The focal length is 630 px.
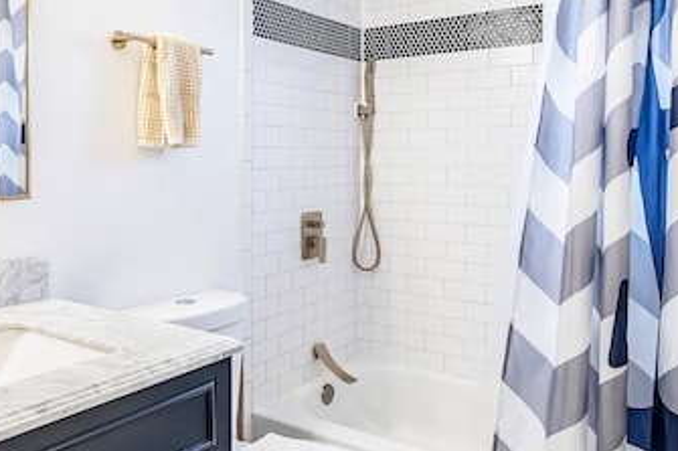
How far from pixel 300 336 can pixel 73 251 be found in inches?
47.1

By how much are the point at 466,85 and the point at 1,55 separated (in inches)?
74.0

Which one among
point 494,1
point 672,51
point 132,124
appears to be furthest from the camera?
point 494,1

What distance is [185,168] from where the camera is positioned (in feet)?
6.65

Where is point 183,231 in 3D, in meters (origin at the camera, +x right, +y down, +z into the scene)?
(-0.51, 0.02, 2.03)

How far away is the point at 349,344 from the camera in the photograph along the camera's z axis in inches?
119

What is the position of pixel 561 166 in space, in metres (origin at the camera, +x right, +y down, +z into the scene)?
(0.58, -0.16, 1.69)

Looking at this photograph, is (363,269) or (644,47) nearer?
(644,47)

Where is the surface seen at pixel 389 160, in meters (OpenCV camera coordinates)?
(0.23, -0.31, 2.96)

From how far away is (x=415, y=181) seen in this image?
289 cm

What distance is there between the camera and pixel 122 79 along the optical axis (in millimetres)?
1776

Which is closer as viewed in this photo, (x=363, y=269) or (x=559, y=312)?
(x=559, y=312)

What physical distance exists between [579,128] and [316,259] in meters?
1.38

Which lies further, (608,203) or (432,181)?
(432,181)

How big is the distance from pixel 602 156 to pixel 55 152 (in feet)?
4.61

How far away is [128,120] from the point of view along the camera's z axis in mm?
1806

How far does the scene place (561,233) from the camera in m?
1.68

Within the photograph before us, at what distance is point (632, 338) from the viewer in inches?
66.0

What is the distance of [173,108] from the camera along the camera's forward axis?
180 cm

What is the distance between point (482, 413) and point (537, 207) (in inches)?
26.0

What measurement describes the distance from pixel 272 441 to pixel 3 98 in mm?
1165

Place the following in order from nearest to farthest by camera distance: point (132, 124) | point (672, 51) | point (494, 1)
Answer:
point (672, 51), point (132, 124), point (494, 1)

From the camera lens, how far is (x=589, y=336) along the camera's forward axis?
1.64 metres
